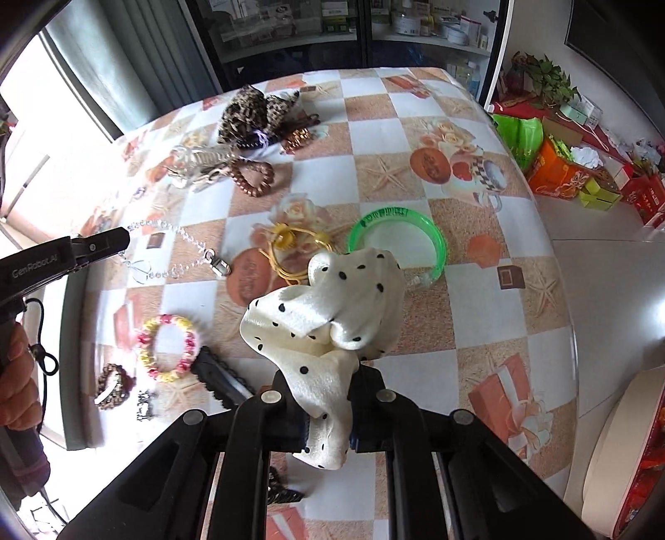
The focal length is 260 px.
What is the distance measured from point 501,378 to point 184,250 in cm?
30.4

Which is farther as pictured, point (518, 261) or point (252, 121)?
point (252, 121)

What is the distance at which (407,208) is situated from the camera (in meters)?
0.195

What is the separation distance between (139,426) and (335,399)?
0.746 ft

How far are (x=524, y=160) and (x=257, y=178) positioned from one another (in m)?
1.070

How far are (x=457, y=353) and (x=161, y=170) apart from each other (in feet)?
1.365

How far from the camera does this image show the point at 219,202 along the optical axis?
244mm

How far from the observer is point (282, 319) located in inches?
3.71

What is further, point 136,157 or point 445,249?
point 136,157

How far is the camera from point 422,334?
0.572ft

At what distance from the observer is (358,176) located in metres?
0.232

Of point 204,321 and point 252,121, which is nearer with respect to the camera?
point 204,321

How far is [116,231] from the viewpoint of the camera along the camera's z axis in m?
0.144

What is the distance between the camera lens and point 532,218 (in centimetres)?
18.4

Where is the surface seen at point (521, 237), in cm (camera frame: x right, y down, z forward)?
(17.7, -4.2, 17.9)

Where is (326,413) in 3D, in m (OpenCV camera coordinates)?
(0.000, 0.044, 0.078)

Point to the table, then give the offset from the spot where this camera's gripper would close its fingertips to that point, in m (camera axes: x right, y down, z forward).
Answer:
(416, 137), offset (0.100, -0.200, 0.111)

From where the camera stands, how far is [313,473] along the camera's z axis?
148 millimetres
